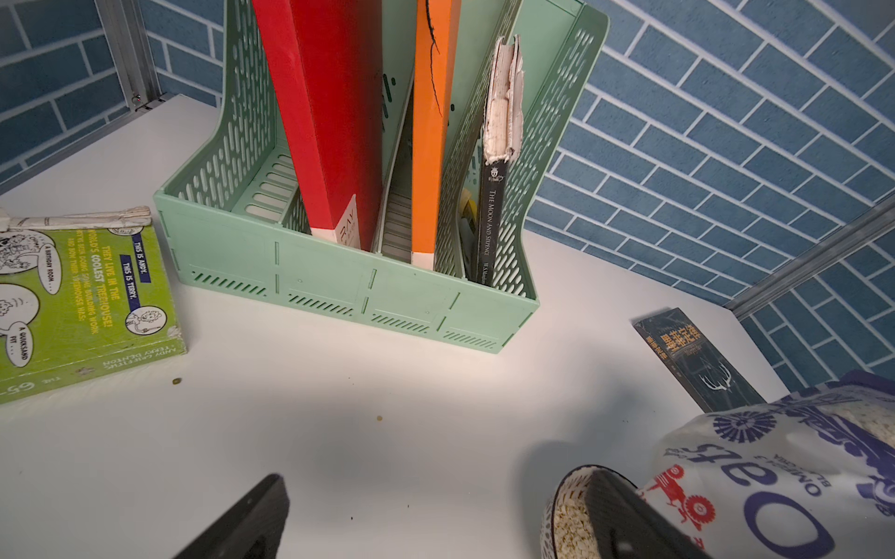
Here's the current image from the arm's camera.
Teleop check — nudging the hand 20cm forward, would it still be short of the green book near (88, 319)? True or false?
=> false
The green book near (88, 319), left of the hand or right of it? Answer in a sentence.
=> Horizontally, the green book near (88, 319) is offset from the gripper to the left.
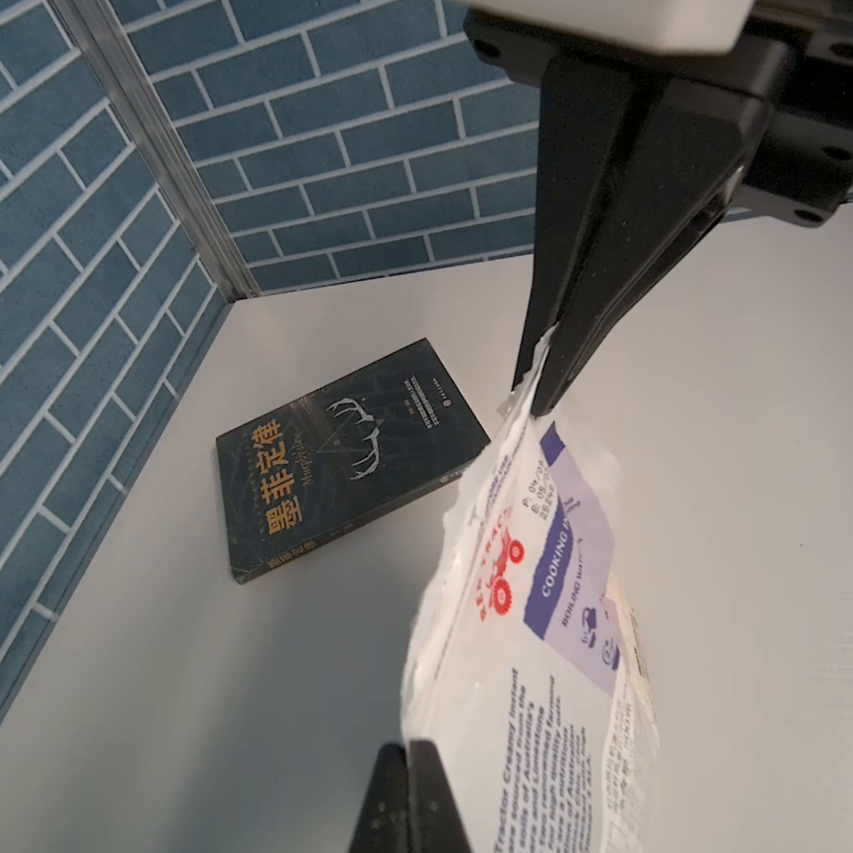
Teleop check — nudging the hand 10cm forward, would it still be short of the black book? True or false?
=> true
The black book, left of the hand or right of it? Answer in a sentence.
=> Horizontally, the black book is offset from the gripper to the left.
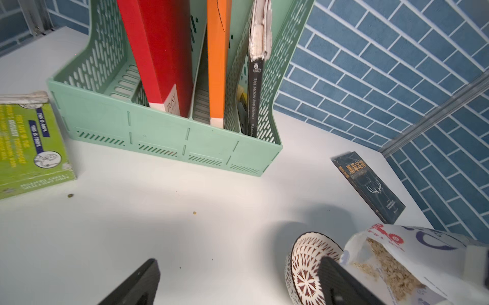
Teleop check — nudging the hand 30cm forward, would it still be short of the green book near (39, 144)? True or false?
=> false
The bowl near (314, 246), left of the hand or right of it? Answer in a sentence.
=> Horizontally, the bowl is offset from the gripper to the right.
